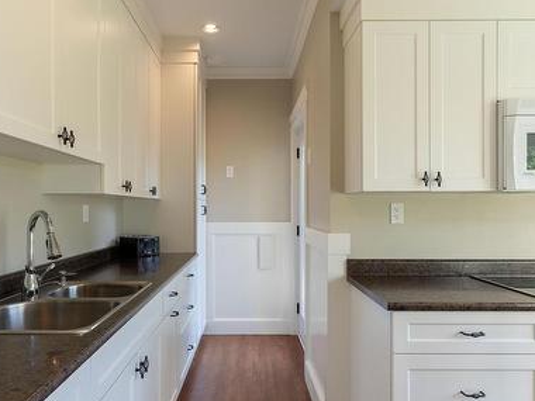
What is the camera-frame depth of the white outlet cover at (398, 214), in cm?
216.6
